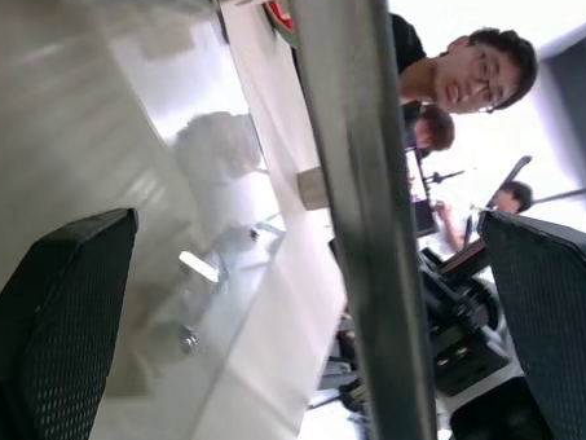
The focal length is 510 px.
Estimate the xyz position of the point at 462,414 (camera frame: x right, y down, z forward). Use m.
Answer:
(0.074, 0.085, 0.231)

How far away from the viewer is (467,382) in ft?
0.780

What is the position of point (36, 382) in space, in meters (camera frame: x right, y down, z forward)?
(-0.031, 0.020, 0.061)

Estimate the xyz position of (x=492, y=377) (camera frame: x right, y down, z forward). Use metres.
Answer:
(0.089, 0.070, 0.236)

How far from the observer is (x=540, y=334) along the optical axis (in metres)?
0.082

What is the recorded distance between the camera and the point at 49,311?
64mm

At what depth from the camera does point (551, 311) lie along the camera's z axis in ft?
0.259

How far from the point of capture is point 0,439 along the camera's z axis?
5.8 centimetres

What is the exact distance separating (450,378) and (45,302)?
215 mm

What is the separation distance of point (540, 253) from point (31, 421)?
75 mm

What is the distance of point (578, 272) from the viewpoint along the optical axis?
7.2 centimetres

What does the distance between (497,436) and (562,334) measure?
167 mm

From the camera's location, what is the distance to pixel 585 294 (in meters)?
0.071

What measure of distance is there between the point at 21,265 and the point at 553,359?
7.9 centimetres

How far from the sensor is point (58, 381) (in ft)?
0.217

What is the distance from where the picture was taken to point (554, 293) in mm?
78
